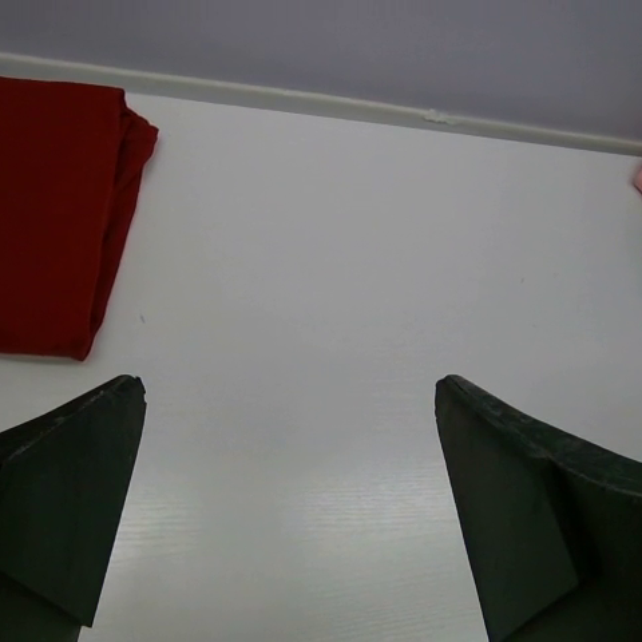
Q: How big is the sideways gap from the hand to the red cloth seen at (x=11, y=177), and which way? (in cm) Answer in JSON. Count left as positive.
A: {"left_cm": 21.9}
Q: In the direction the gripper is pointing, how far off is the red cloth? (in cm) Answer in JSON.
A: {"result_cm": 25.4}
